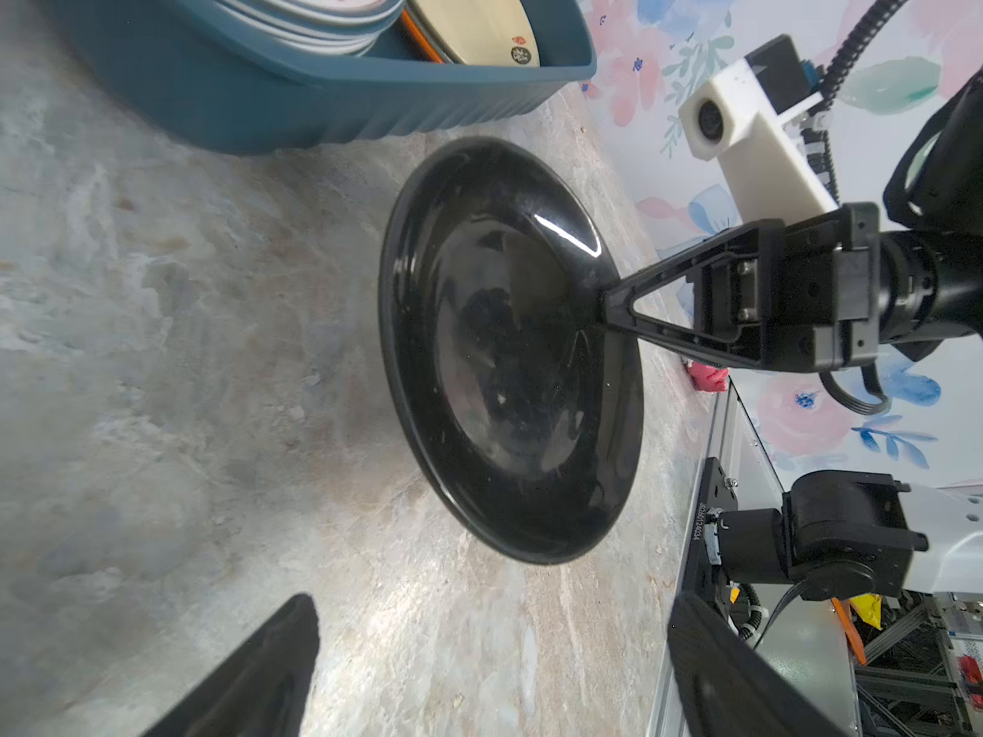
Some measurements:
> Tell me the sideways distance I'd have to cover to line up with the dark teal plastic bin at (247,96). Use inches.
From here, 3.2 in to the left.
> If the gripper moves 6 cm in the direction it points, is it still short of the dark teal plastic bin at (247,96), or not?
Yes.
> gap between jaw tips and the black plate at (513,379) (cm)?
Estimated at 8.9 cm.
